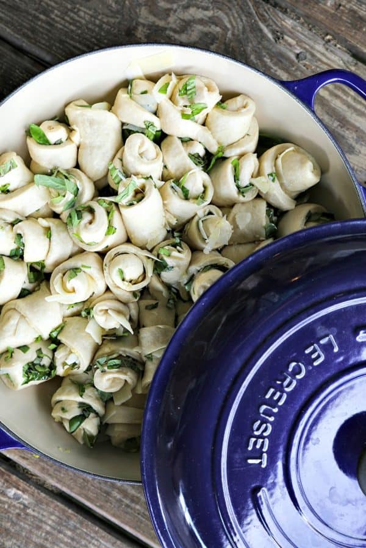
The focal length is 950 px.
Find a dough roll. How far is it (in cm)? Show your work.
Position in the image: (128, 271)
Opposite edges: (122, 301), (132, 244)
Span in pixels = √((132 - 122)² + (301 - 244)²) = 58 px
Actual span ≈ 4.3 cm
Distance = focal length × actual span / span in pixels = 950 × 4.3 / 58 = 70.4 cm
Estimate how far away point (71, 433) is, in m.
0.736
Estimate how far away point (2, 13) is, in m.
0.780
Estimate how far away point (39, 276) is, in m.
0.728
